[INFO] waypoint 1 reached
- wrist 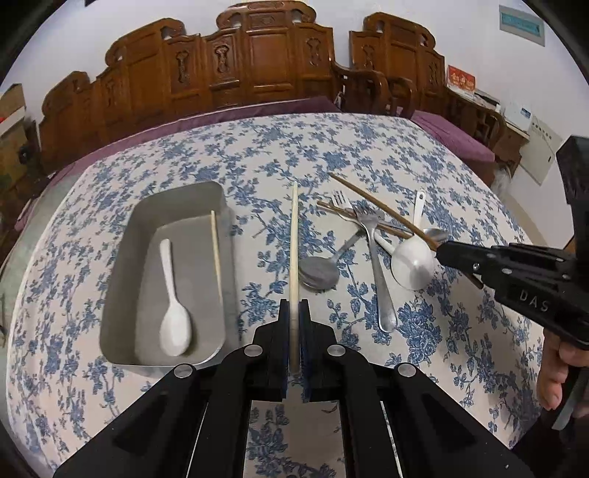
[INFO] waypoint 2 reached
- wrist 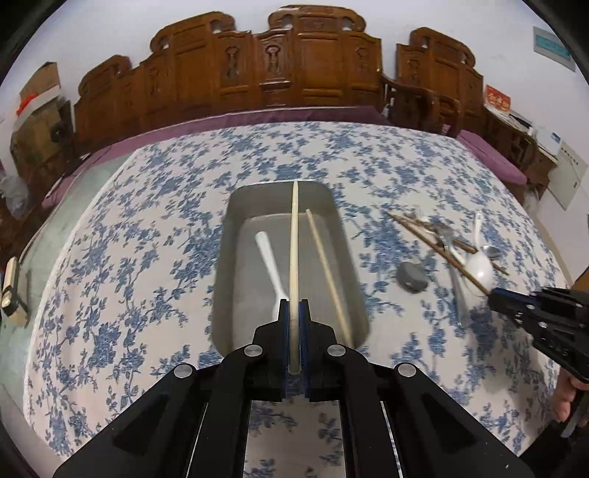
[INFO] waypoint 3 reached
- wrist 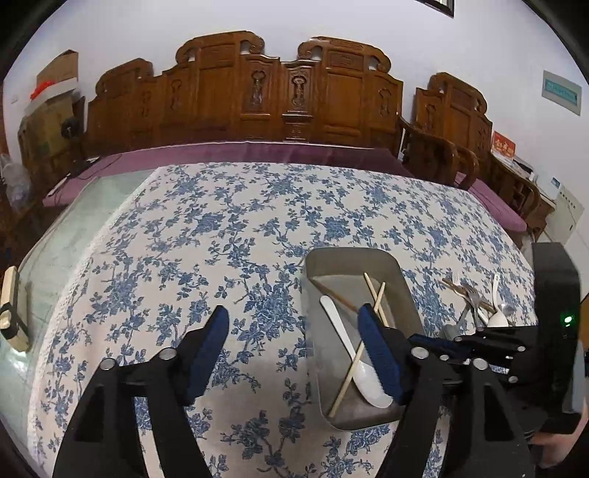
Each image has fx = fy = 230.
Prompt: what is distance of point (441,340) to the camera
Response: About 155 millimetres

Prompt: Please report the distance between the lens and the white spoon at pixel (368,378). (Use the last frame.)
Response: About 201 millimetres

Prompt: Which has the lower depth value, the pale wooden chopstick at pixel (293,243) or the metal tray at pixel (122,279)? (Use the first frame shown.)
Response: The pale wooden chopstick

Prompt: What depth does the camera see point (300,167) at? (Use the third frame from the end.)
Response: About 364 millimetres

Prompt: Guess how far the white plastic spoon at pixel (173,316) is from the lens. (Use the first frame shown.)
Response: About 190 millimetres

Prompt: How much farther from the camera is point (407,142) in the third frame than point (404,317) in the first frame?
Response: 779 millimetres

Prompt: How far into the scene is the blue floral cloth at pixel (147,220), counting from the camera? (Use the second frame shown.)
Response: About 320 millimetres

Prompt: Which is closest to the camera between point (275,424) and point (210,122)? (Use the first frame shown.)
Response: Point (275,424)

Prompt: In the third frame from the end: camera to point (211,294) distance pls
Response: About 218 millimetres

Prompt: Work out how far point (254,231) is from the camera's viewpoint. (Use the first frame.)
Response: About 272 millimetres

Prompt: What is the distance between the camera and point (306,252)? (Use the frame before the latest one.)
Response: About 268 millimetres

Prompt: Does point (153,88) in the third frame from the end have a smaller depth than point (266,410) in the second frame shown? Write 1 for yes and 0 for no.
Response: 0

